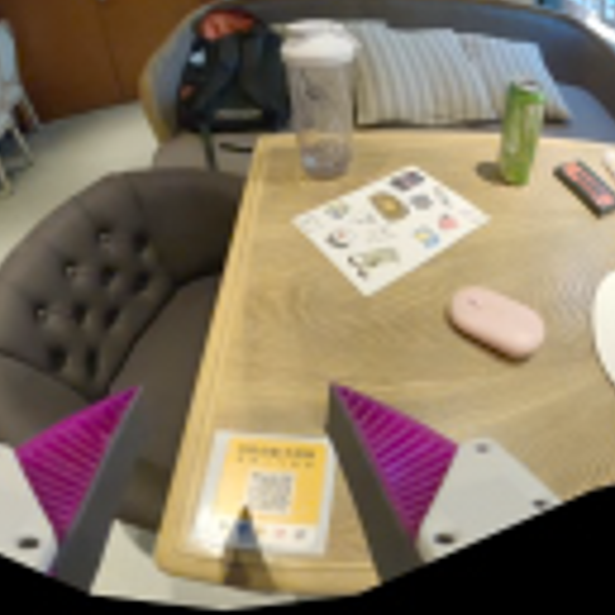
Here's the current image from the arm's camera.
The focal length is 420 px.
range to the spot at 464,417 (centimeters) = 33.7
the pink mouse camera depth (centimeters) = 37.4
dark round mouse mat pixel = not in the image
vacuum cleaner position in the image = not in view
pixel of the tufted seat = 97,297
